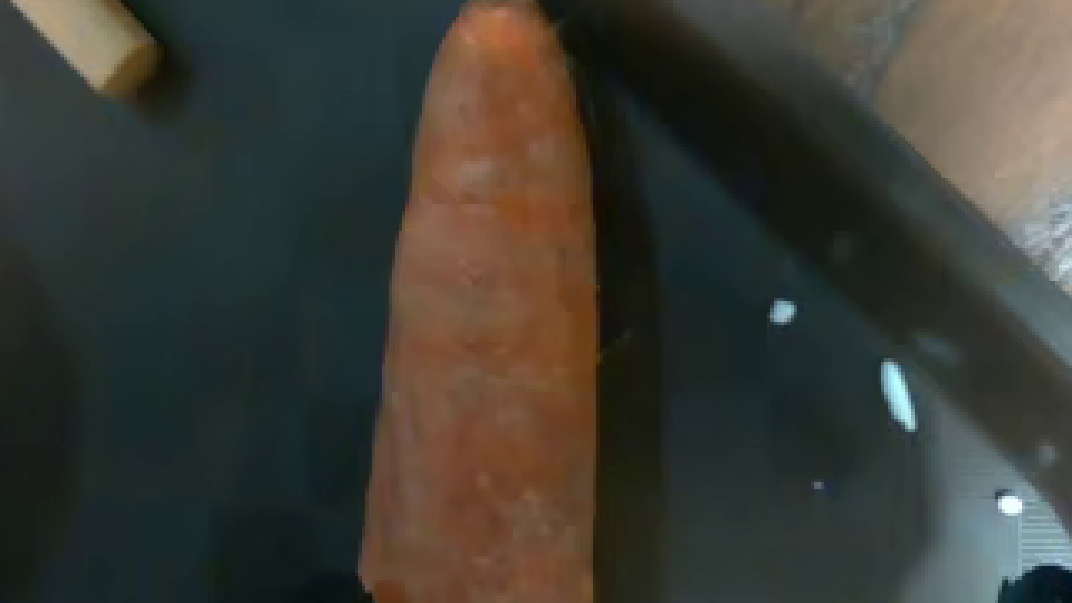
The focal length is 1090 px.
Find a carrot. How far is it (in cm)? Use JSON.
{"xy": [477, 541], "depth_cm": 9.4}
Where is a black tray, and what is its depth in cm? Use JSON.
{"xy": [38, 346], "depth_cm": 11.9}
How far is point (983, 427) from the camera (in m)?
0.108
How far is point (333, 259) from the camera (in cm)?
11.4
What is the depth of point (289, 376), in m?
0.116
